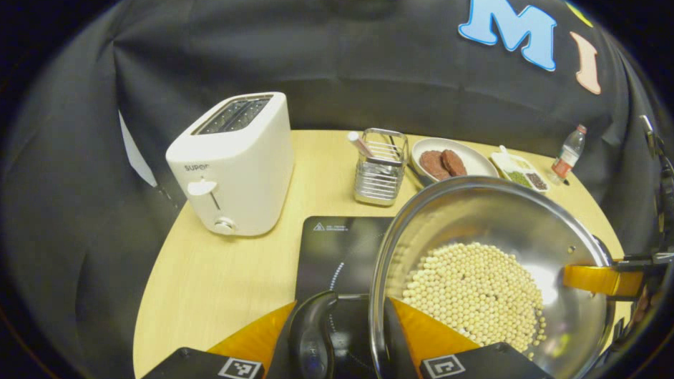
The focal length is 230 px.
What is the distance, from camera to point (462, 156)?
0.511 metres

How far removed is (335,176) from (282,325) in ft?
1.179

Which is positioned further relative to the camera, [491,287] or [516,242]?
[516,242]

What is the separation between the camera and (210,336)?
0.638 ft

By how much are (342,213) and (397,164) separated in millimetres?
127

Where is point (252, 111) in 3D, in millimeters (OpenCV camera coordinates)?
(-127, -134, 310)

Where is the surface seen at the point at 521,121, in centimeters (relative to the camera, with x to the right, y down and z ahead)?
(56.8, -25.1, 50.8)

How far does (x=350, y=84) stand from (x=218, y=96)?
33.7 centimetres

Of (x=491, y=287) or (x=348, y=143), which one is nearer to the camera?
(x=491, y=287)

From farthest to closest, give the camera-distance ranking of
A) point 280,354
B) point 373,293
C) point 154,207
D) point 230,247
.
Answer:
point 154,207 > point 230,247 > point 373,293 > point 280,354

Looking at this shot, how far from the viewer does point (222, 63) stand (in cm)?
41.9

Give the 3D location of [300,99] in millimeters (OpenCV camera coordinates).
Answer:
(-91, -254, 523)

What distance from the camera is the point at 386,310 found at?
11.4 centimetres

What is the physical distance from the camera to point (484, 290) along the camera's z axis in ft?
0.581

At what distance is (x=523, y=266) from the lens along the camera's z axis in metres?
0.198

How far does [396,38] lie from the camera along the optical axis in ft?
1.323

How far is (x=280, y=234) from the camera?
13.05 inches

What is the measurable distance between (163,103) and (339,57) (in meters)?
0.490

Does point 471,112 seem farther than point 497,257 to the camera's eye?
Yes

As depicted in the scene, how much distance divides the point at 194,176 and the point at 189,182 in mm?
15

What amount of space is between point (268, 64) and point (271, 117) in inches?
11.29

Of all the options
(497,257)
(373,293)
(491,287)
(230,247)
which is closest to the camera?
(373,293)

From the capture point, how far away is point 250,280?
10.50 inches
